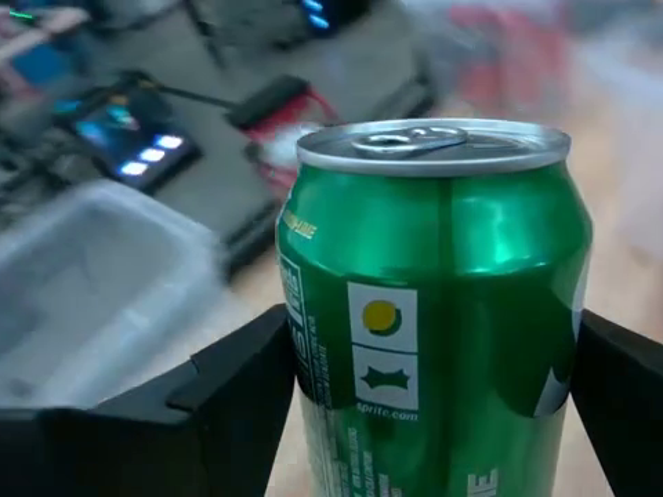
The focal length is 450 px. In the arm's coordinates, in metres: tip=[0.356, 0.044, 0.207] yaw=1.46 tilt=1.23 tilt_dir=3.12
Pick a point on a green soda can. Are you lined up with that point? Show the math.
Green soda can: pixel (434, 291)
Going straight down, the gripper lands at: (430, 330)
Offset right in the image ≈ 0.006 m
Offset up in the image ≈ -0.023 m (as if seen from straight overhead; perspective puts the point's pixel above the landing spot)
Image right, in the arm's axes = (cos(yaw), sin(yaw)) = (cos(1.46), sin(1.46)) = (0.111, 0.994)
Image up, in the arm's axes = (-sin(yaw), cos(yaw)) = (-0.994, 0.111)
Move = offset right × image right + offset up × image up = 0.006 × (0.111, 0.994) + (-0.023) × (-0.994, 0.111) = (0.024, 0.003) m
Target = tip + move = (0.356, 0.044) + (0.024, 0.003) = (0.380, 0.047) m
Distance to move = √(0.024² + 0.003²) = 0.024 m
Lined up (within 0.02 m)? 0.024 ≥ 0.02, so no
